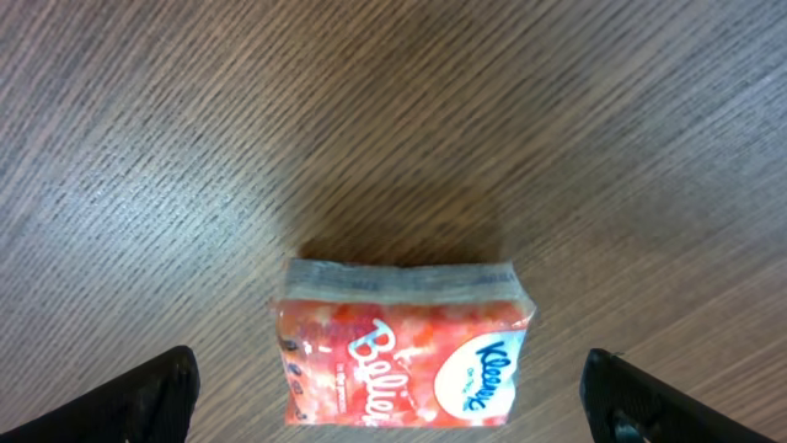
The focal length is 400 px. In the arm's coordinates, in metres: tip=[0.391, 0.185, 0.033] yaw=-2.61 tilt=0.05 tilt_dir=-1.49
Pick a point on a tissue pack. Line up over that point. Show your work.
Tissue pack: pixel (400, 351)
Going straight down, the gripper lands at: (388, 339)
Error right in the image ≈ 0.003 m
Error up in the image ≈ -0.003 m
Image right, in the arm's axes = (cos(yaw), sin(yaw)) = (cos(-2.61), sin(-2.61)) = (-0.862, -0.507)
Image up, in the arm's axes = (-sin(yaw), cos(yaw)) = (0.507, -0.862)
Move = error right * image right + error up * image up = 0.003 * (-0.862, -0.507) + (-0.003) * (0.507, -0.862) = (-0.004, 0.001) m
Target = tip + move = (0.391, 0.185) + (-0.004, 0.001) = (0.387, 0.186) m
Length of the move = sqrt((-0.004)^2 + 0.001^2) = 0.004 m
Lined up already (within 0.02 m)? 0.004 < 0.02, so yes
